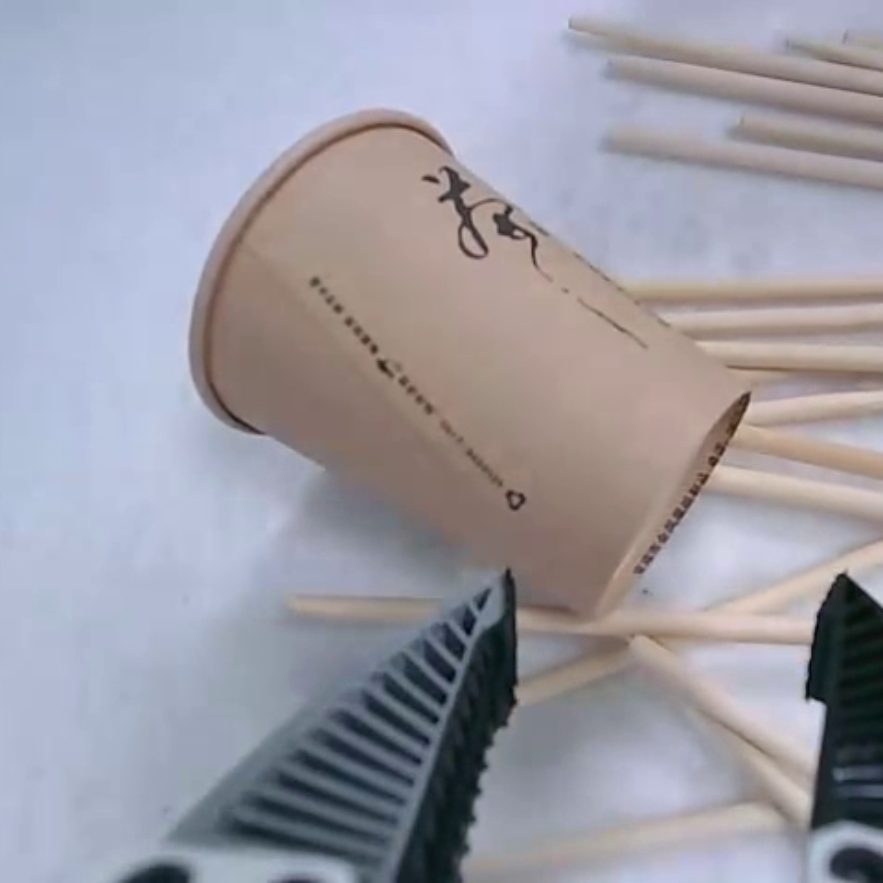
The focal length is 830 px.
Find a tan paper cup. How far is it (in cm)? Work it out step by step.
Pixel: (390, 322)
Opposite edges: (380, 494), (539, 229)
Size in the image = √((539 − 380)² + (494 − 229)²) = 309 px
Physical size ≈ 4.9 cm
Distance from the camera = focal length × physical size / size in the image = 830 × 4.9 / 309 = 13.2 cm
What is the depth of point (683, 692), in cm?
15.2
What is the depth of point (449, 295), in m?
0.123
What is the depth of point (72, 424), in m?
0.212
